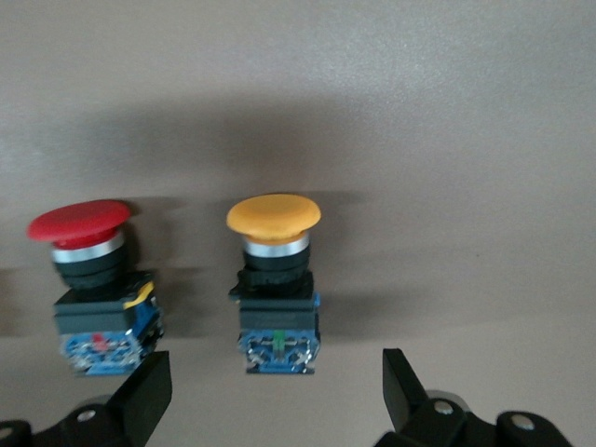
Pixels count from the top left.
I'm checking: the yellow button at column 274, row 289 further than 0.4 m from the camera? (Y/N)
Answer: N
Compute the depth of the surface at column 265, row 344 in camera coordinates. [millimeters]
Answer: 164 mm
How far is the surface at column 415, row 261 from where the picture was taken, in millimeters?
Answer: 181 mm
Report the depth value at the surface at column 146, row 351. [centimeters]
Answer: 17.4 cm
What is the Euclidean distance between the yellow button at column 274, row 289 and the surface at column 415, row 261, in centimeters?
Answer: 7.4 cm
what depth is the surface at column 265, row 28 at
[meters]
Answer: 0.148 m
